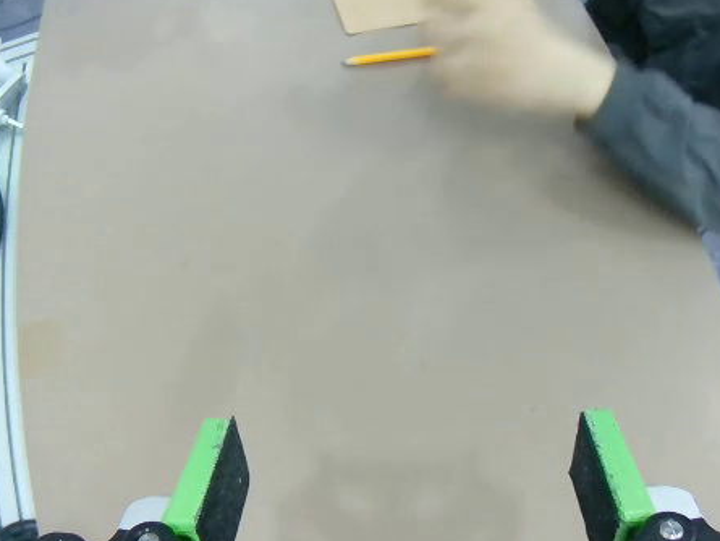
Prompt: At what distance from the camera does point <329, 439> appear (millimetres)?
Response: About 404 millimetres.

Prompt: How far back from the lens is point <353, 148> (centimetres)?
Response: About 49.1 centimetres.

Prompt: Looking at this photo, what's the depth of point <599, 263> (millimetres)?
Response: About 455 millimetres.

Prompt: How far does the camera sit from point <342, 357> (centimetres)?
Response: About 42.6 centimetres.

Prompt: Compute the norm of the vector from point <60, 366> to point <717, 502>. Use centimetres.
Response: About 53.0 centimetres.

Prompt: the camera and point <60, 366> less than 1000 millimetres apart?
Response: Yes.

